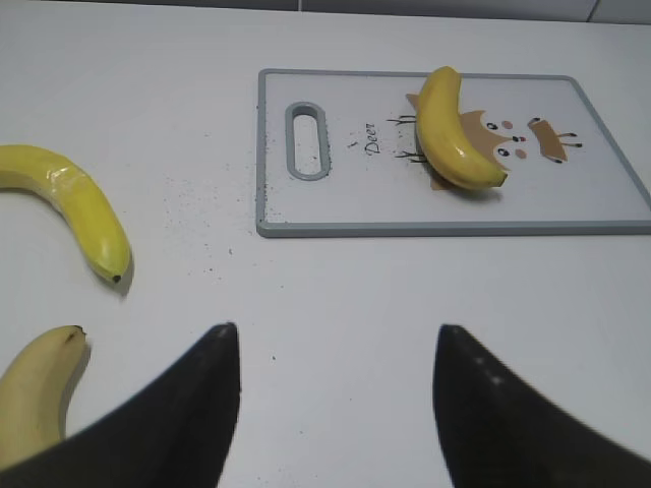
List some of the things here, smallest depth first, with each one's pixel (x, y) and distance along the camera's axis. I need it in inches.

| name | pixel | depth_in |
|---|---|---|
| yellow banana | [34, 388] | 11.4 |
| yellow banana | [98, 231] | 14.4 |
| yellow banana | [441, 138] | 17.1 |
| gray cutting board | [569, 175] | 18.3 |

